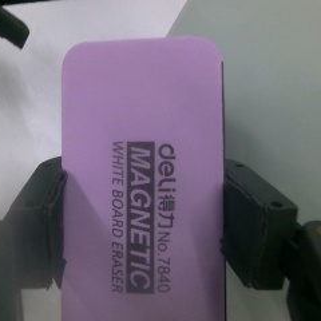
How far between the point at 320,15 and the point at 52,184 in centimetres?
10.1

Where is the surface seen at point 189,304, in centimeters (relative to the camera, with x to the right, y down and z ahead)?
(0.8, 4.0, 8.3)

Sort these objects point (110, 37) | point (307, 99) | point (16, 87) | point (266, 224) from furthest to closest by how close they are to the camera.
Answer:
point (110, 37), point (16, 87), point (307, 99), point (266, 224)

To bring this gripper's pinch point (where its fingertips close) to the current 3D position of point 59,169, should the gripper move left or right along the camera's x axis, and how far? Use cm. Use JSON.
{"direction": "left", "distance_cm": 2.1}

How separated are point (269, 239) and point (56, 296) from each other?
0.532 feet

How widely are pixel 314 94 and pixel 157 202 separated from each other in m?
0.07

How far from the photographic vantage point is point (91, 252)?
0.08m

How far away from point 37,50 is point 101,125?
29.2cm

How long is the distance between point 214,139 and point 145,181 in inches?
0.89

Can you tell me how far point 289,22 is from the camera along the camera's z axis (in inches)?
4.36

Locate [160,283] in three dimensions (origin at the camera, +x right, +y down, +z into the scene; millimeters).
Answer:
(0, 34, 82)

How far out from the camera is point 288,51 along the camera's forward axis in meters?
0.11

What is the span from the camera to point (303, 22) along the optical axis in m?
0.11

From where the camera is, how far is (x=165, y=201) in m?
0.08

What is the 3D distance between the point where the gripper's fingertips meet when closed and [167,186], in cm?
3.1

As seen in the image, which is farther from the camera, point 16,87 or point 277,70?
point 16,87

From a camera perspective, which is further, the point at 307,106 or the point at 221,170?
the point at 307,106

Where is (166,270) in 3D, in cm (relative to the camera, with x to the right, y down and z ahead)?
(0.1, 3.1, 8.2)

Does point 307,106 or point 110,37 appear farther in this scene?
point 110,37

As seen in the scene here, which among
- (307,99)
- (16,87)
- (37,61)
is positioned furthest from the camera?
(37,61)

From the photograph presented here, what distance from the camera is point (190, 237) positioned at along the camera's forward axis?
0.08 m

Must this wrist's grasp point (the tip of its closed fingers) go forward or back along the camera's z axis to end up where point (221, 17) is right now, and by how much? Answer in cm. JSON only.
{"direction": "forward", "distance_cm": 1.9}

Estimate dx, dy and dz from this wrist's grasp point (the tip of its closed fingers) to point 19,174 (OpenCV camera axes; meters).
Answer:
(-0.108, 0.005, 0.115)

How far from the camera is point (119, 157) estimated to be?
0.08m

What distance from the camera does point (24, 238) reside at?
0.07 m

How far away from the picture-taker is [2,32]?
0.25 m

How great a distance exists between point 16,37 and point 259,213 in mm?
268
